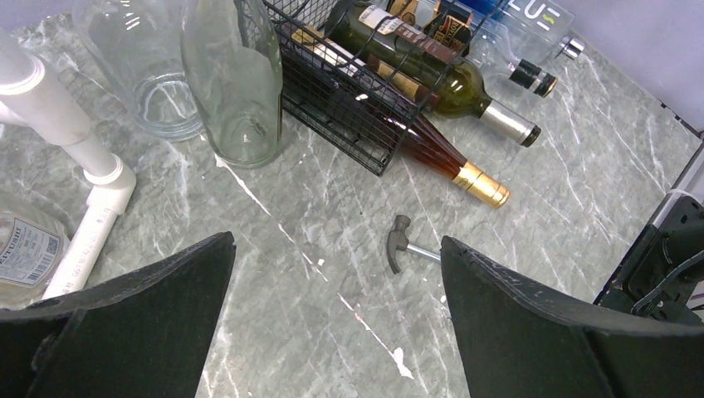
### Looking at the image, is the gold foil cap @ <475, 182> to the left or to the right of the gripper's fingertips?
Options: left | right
right

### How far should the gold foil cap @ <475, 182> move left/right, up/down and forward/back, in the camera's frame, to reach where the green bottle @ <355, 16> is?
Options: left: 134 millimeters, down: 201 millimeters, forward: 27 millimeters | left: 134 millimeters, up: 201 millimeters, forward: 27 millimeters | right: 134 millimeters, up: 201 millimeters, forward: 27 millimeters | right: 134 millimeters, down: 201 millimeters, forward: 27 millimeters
left: 134 millimeters, up: 201 millimeters, forward: 27 millimeters

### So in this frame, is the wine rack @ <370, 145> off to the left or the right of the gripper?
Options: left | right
right

